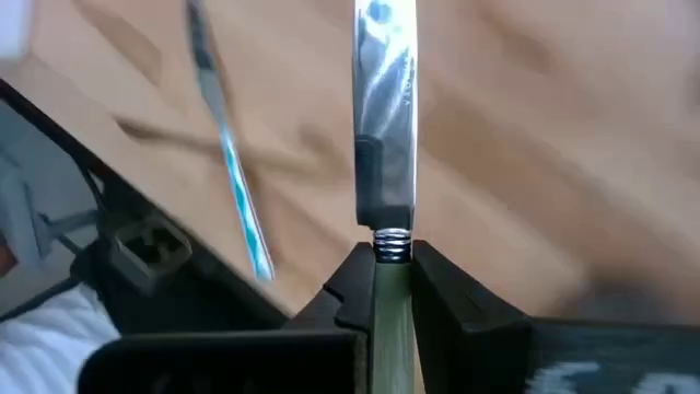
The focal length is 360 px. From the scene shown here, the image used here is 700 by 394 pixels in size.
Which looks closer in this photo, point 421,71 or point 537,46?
point 537,46

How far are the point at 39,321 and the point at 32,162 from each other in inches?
6.96

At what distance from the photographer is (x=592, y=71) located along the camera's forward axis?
18.2cm

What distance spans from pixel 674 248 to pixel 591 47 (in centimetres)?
12.0

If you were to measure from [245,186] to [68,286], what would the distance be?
1.006 ft

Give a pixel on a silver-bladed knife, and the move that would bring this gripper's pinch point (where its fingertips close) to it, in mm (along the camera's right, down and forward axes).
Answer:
(383, 122), offset (-4, -38, -19)

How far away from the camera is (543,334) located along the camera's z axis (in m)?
0.04

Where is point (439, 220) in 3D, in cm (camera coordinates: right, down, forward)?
(5.5, 1.5, 23.7)

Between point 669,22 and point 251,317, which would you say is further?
point 251,317

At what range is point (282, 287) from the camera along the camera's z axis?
0.30 m

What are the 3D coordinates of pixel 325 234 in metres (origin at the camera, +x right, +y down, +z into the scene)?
(-0.024, 0.028, 0.272)

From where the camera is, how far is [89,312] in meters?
0.39

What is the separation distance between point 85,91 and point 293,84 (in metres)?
0.21

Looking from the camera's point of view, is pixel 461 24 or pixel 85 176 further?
pixel 85 176

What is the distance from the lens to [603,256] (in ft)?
0.68

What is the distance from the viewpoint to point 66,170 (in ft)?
1.16

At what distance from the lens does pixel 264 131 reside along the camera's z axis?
26.2cm

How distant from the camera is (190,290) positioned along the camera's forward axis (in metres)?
0.32
